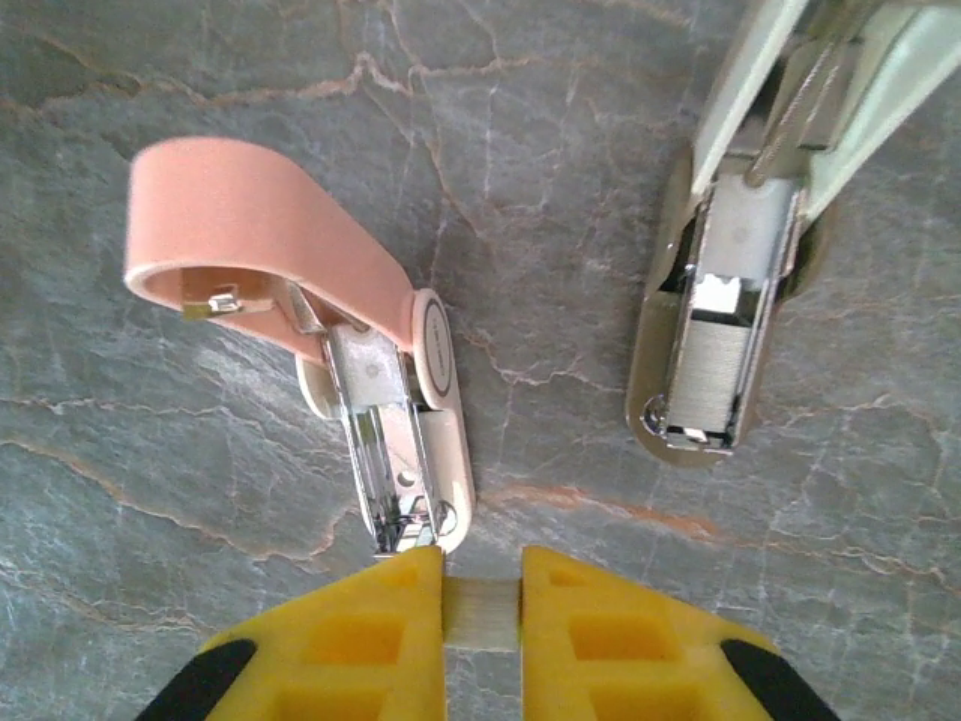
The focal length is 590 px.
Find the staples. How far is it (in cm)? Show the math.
Pixel: (481, 618)
Opposite edges: (479, 651), (482, 579)
Size in pixels = sqrt((482 - 479)**2 + (651 - 579)**2) = 72 px
True size ~ 1.1 cm
Distance from the camera = focal length * true size / size in pixels = 590 * 1.1 / 72 = 9.0 cm
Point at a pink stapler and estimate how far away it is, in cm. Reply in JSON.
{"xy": [272, 227], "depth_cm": 7.3}
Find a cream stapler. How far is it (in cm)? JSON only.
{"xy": [721, 329], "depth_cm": 11.3}
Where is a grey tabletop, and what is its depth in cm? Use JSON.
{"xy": [572, 105], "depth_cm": 12.4}
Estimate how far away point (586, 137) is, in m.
0.12
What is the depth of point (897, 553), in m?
0.14
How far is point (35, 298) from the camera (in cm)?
15.2
